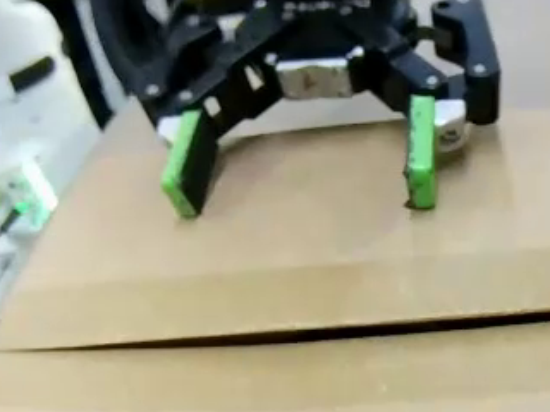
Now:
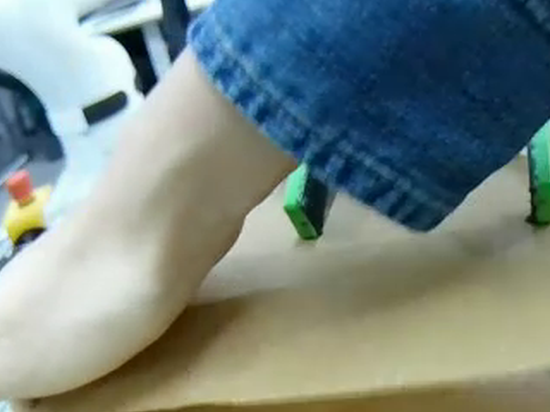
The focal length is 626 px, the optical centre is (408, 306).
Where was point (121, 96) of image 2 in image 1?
[47, 62]
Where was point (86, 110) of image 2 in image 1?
[13, 77]
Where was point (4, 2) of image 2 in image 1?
out of view
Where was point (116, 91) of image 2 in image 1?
[42, 57]
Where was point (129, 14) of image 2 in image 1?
out of view
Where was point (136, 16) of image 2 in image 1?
out of view
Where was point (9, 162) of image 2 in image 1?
out of view
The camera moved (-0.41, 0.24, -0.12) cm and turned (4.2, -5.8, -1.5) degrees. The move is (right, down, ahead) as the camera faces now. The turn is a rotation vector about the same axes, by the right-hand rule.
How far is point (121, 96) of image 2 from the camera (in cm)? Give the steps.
Same point in image 1: (47, 62)
Lens distortion: too large to triangulate
Estimated depth: about 60.7 cm
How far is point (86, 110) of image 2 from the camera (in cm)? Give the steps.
Same point in image 1: (13, 77)
Lens distortion: too large to triangulate
Estimated depth: about 59.4 cm
